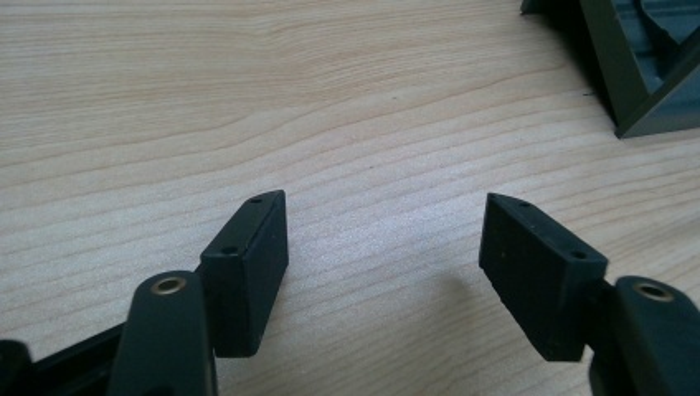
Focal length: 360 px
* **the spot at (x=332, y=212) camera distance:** 12.2 cm.
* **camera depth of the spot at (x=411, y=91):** 15.6 cm.
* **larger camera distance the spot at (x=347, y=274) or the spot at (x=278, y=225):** The spot at (x=347, y=274).
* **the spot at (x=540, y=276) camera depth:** 7.2 cm.
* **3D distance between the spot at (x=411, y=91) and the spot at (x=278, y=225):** 9.8 cm.
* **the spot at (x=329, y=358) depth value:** 9.9 cm.
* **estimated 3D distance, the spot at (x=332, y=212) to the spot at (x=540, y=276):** 6.8 cm.
